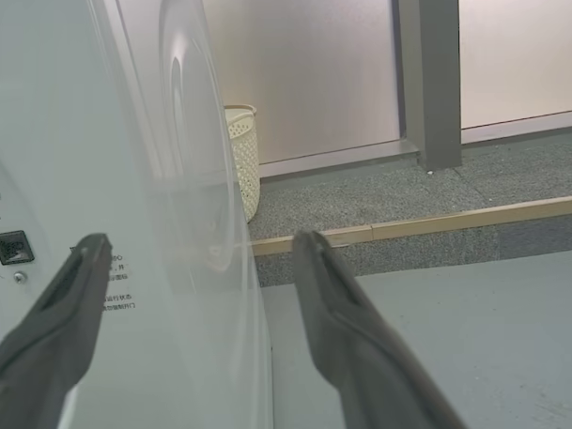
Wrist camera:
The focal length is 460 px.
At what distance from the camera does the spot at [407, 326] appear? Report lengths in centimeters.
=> 88.4cm
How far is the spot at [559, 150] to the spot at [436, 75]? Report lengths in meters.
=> 0.337m
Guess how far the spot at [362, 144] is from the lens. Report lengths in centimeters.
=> 127.1cm
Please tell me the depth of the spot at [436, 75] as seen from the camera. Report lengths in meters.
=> 1.080m
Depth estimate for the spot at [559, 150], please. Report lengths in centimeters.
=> 116.0cm
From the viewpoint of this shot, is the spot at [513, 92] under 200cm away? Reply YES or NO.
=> YES
